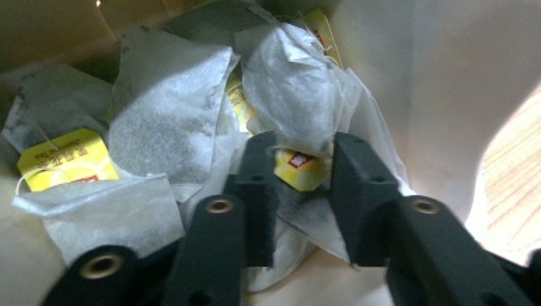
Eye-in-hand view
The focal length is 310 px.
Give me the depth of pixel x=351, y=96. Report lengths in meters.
0.115 m
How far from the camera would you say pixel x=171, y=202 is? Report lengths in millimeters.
105 mm
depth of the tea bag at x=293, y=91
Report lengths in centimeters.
10.6 cm
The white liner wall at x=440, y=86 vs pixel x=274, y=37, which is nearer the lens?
the white liner wall at x=440, y=86
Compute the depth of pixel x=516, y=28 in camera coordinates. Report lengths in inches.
2.4 in
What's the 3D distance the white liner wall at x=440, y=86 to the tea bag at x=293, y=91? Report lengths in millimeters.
46 mm
